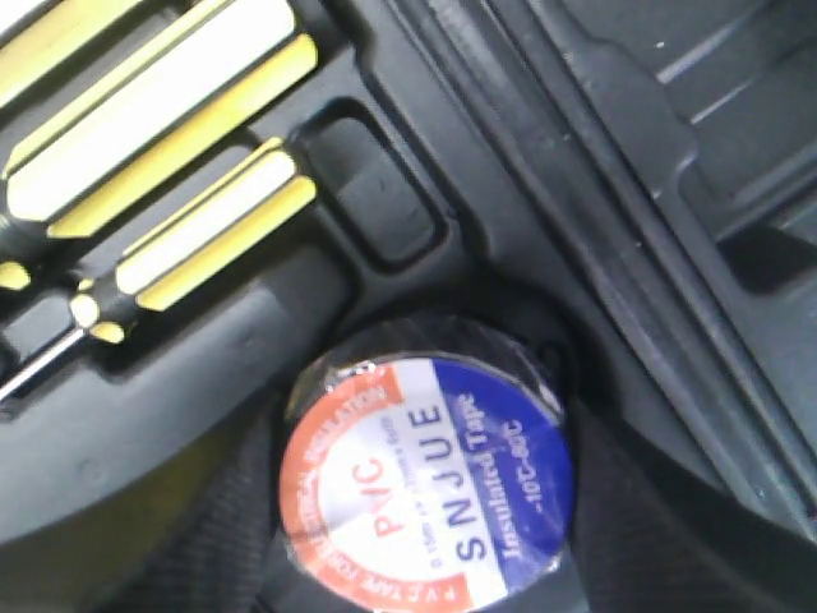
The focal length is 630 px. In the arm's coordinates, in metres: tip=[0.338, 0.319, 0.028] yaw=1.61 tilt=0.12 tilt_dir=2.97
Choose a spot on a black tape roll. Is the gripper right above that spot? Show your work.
Black tape roll: at (428, 479)
Spot straight below the gripper: (415, 456)
Gap right in the picture: about 0.001 m
Gap up in the picture: about 0.004 m
Picture right, in the arm's axes = (cos(yaw), sin(yaw)) = (cos(1.61), sin(1.61)) = (-0.039, 0.999)
Picture up, in the arm's axes = (-sin(yaw), cos(yaw)) = (-0.999, -0.039)
Move = gap right * picture right + gap up * picture up = 0.001 * (-0.039, 0.999) + 0.004 * (-0.999, -0.039) = (-0.004, 0.001) m
New position = tip + move = (0.338, 0.319) + (-0.004, 0.001) = (0.334, 0.320) m
Distance to move = sqrt((-0.004)^2 + 0.001^2) = 0.004 m
Lined up (within 0.02 m)? 0.004 < 0.02, so yes
